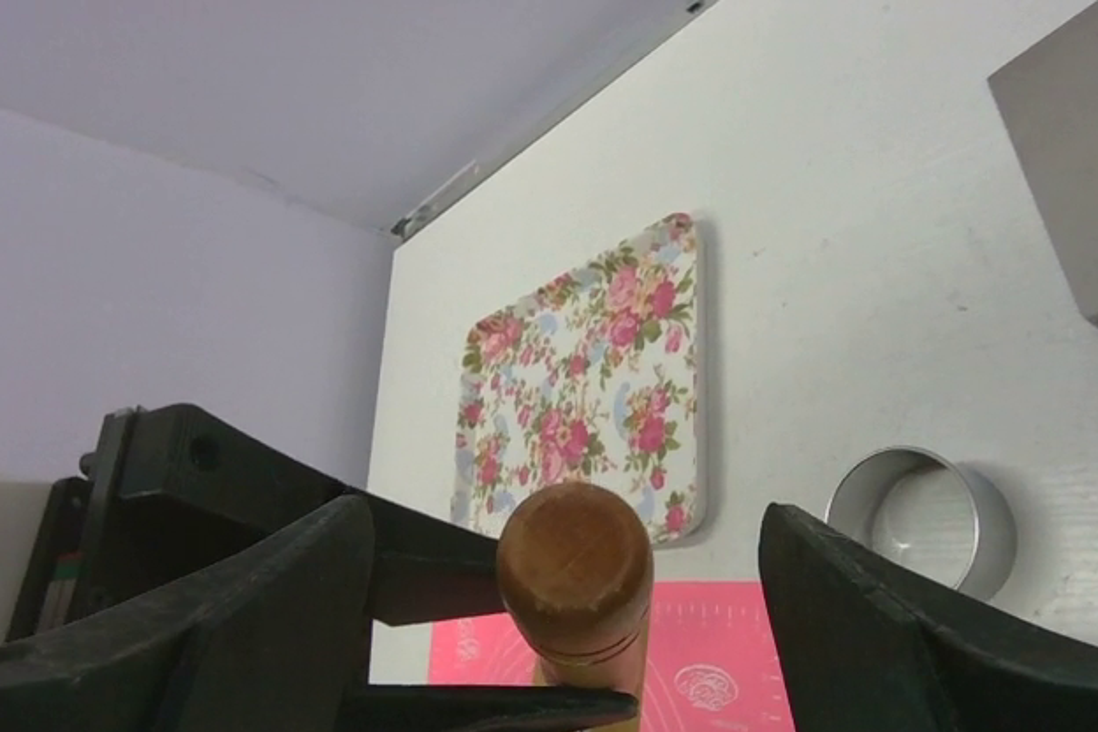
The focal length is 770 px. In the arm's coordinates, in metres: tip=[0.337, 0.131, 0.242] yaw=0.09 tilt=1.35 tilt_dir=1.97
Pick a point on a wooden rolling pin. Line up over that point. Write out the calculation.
Wooden rolling pin: pixel (576, 546)
Where the gripper would land: (1076, 589)
Error right in the picture: about 0.013 m (measured in the arm's xy plane; from this camera angle, the point appears left of the landing spot)
Error up in the picture: about -0.008 m (measured in the arm's xy plane; from this camera angle, the point appears above the landing spot)
Picture right, in the arm's axes = (cos(yaw), sin(yaw)) = (cos(0.09), sin(0.09)) = (0.996, 0.090)
Picture up, in the arm's axes = (-sin(yaw), cos(yaw)) = (-0.090, 0.996)
Move = error right * picture right + error up * picture up = 0.013 * (0.996, 0.090) + (-0.008) * (-0.090, 0.996) = (0.014, -0.007) m
Target = tip + move = (0.337, 0.131) + (0.014, -0.007) = (0.351, 0.124) m
Length of the move = sqrt(0.014^2 + (-0.007)^2) = 0.016 m
Lined up before the move (within 0.02 m)? 0.016 < 0.02, so yes
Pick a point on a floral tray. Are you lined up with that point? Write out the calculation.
Floral tray: pixel (581, 359)
Where the gripper would land: (1076, 589)
Error right in the picture: about -0.304 m
Error up in the picture: about 0.193 m
Picture right, in the arm's axes = (cos(yaw), sin(yaw)) = (cos(0.09), sin(0.09)) = (0.996, 0.090)
Picture up, in the arm's axes = (-sin(yaw), cos(yaw)) = (-0.090, 0.996)
Move = error right * picture right + error up * picture up = -0.304 * (0.996, 0.090) + 0.193 * (-0.090, 0.996) = (-0.320, 0.165) m
Target = tip + move = (0.337, 0.131) + (-0.320, 0.165) = (0.017, 0.296) m
Length of the move = sqrt((-0.320)^2 + 0.165^2) = 0.360 m
Lined up (within 0.02 m)? 0.360 >= 0.02, so no
